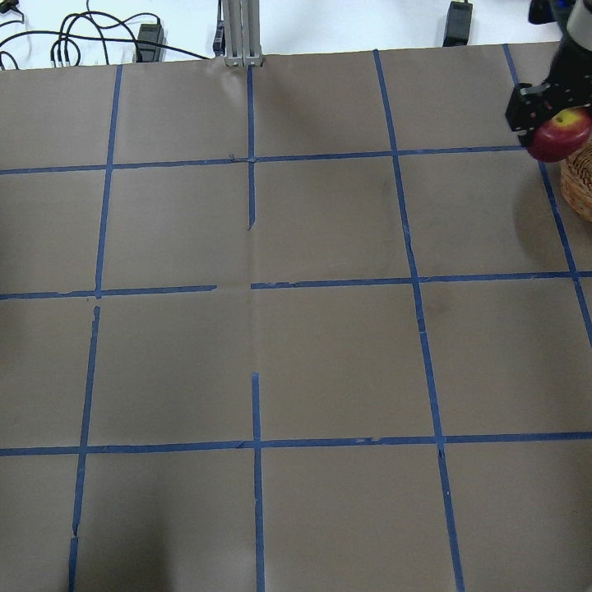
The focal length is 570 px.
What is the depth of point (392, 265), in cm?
88.5
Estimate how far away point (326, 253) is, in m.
0.901
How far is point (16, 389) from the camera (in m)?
0.836
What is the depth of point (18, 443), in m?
0.801
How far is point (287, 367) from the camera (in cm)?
82.9
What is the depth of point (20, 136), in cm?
103.4
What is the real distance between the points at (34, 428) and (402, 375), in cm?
52.6
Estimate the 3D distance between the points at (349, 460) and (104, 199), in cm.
57.2
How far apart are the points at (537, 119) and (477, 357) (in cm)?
32.7
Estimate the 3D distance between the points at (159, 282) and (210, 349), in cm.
14.0
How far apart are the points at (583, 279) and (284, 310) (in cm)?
45.1
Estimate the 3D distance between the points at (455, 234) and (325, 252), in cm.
20.8
